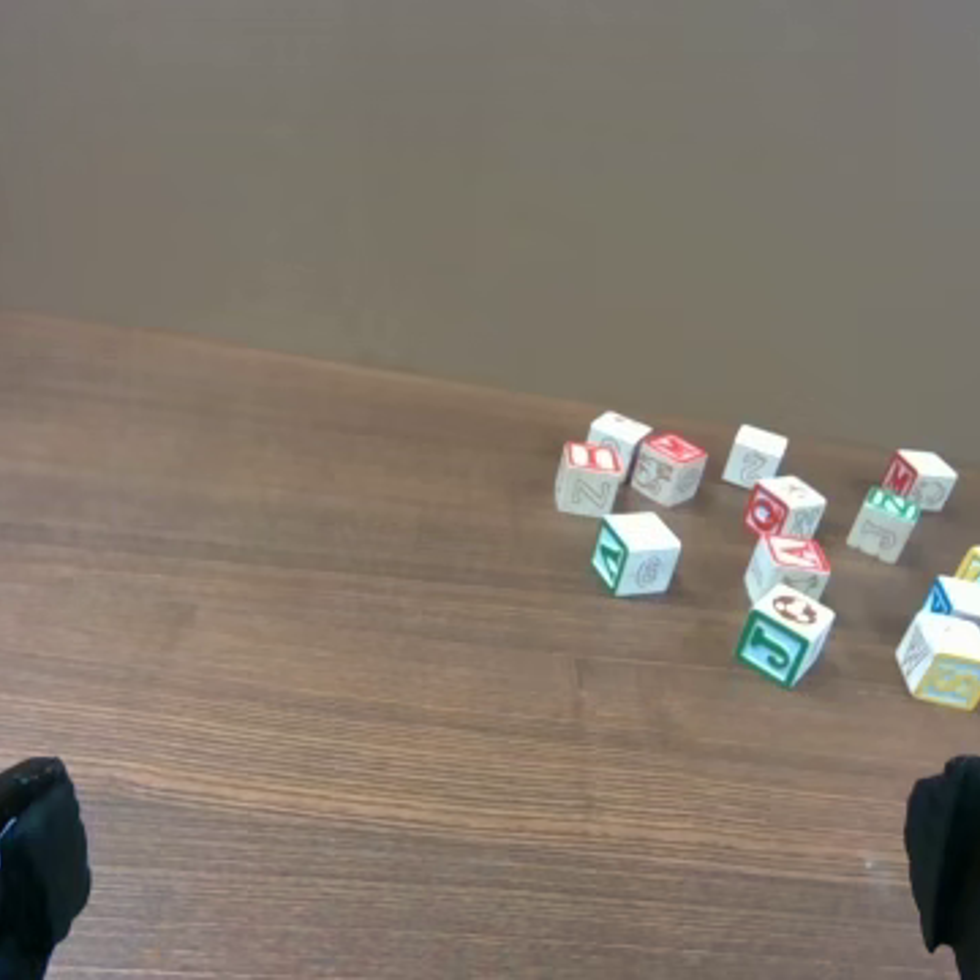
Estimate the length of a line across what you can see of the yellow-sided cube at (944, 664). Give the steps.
Real size ≈ 4.1 cm
Edge pixels: (926, 702), (966, 621)
Apparent size = √((966 − 926)² + (702 − 621)²) = 90 px
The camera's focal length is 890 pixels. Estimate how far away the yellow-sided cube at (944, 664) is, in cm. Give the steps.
Depth = focal length × real size ÷ apparent size = 890 × 4.1 ÷ 90 = 40.5 cm
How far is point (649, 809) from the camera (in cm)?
31.4
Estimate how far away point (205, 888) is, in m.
0.256
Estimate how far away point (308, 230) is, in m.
0.565
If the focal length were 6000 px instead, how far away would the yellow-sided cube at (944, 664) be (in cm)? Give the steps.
Depth = focal length × real size ÷ apparent size = 6000 × 4.1 ÷ 90 = 273.3 cm
